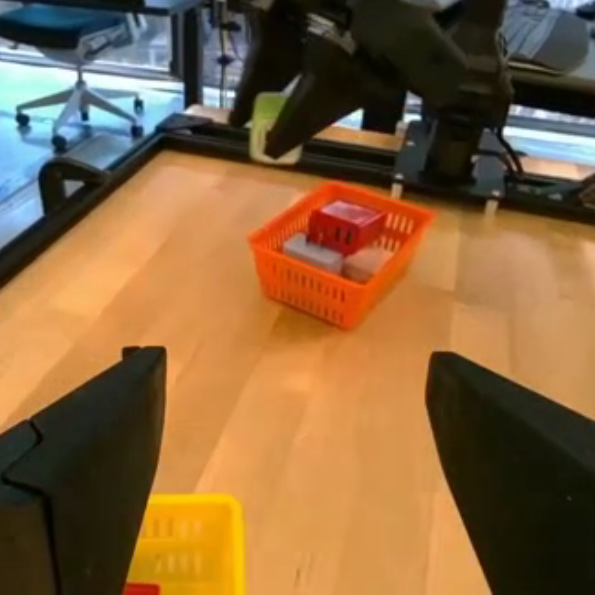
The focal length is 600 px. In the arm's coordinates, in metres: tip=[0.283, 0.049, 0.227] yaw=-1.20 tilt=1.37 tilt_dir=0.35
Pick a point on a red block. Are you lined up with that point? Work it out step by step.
Red block: pixel (346, 226)
Spot straight below the gripper: below the picture
Error right in the picture ≈ 0.088 m
Error up in the picture ≈ 0.358 m
Picture right, in the arm's axes = (cos(yaw), sin(yaw)) = (cos(-1.20), sin(-1.20)) = (0.362, -0.932)
Picture up, in the arm's axes = (-sin(yaw), cos(yaw)) = (0.932, 0.362)
Move = error right × picture right + error up × picture up = 0.088 × (0.362, -0.932) + 0.358 × (0.932, 0.362) = (0.366, 0.048) m
Target = tip + move = (0.283, 0.049) + (0.366, 0.048) = (0.649, 0.097) m
Length of the move = √(0.366² + 0.048²) = 0.369 m
Lined up (within 0.02 m)? 0.369 ≥ 0.02, so no
